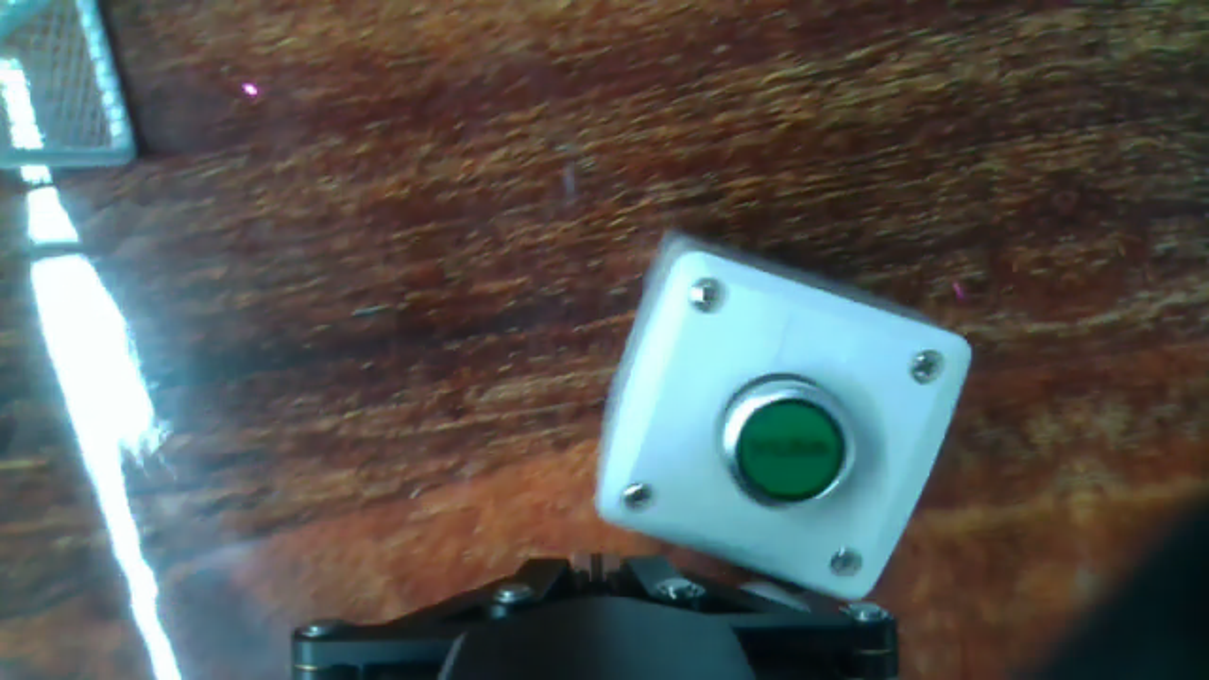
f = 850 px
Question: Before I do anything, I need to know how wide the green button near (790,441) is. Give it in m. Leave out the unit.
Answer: 0.023

